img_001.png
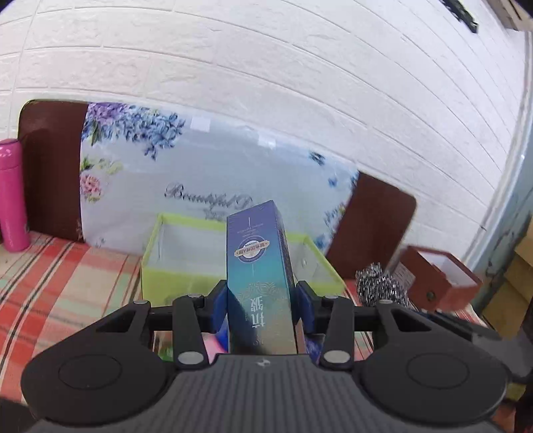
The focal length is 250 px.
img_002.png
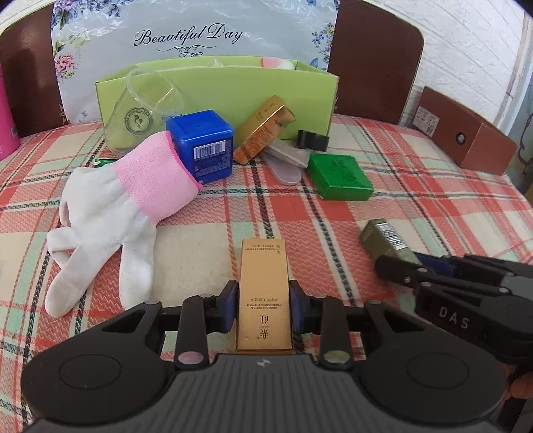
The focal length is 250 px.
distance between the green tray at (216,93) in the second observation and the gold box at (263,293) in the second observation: 21.1 cm
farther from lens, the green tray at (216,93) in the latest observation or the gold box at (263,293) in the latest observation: the green tray
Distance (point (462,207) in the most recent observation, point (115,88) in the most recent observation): 49.2 cm
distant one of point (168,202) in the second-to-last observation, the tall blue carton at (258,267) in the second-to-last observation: point (168,202) in the second-to-last observation
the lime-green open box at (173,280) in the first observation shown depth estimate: 27.1 cm
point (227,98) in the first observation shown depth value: 34.9 cm
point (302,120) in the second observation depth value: 27.7 cm
